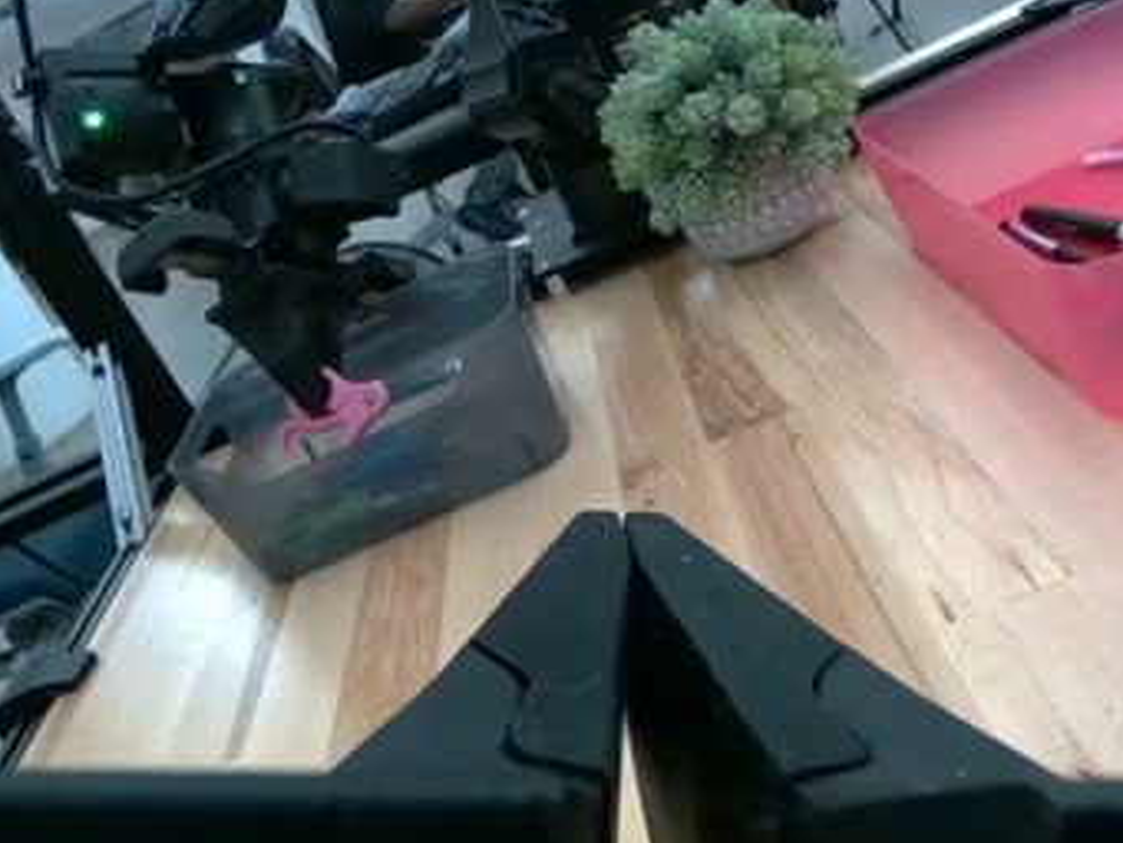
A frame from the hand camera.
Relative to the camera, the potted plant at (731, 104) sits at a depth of 57 cm.
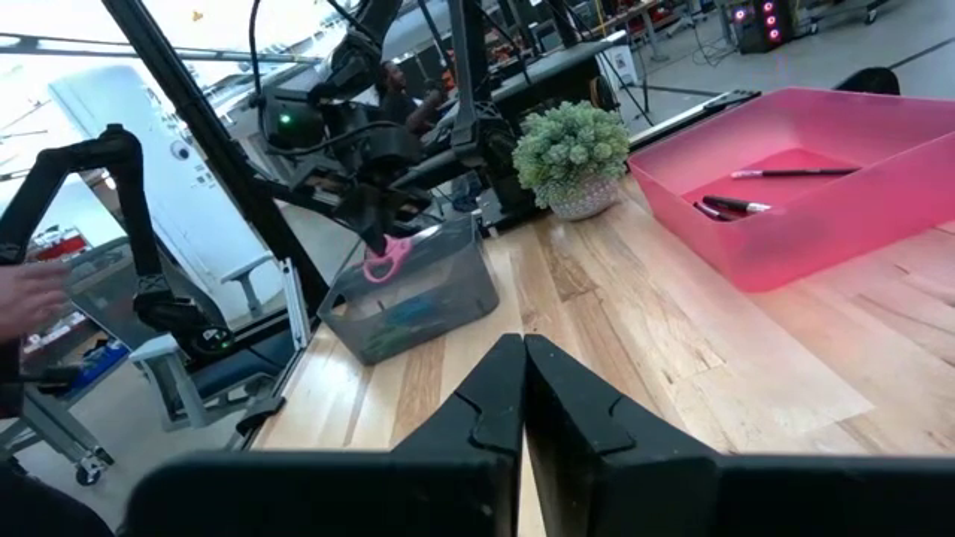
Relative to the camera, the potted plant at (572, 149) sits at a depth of 56 cm.
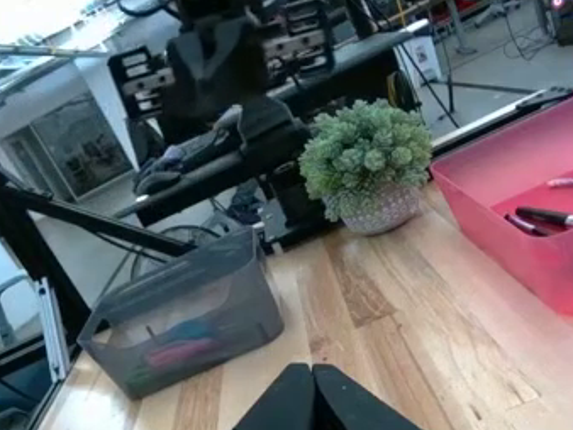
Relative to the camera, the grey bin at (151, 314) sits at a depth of 66 cm.
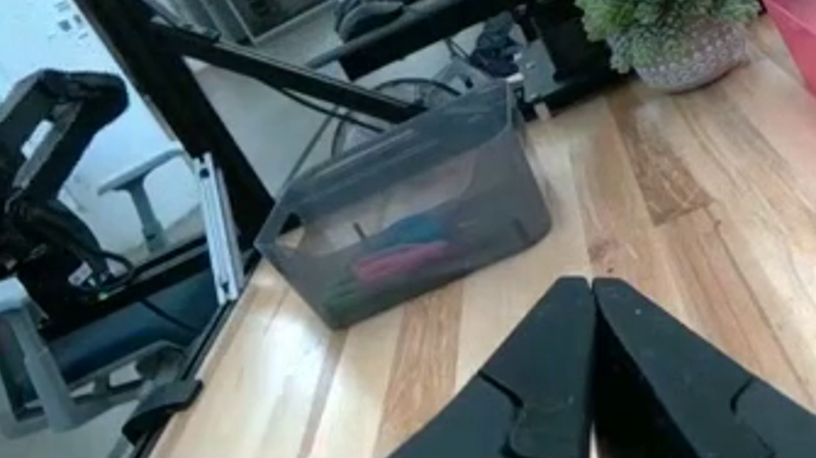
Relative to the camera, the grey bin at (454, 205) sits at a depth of 52 cm.
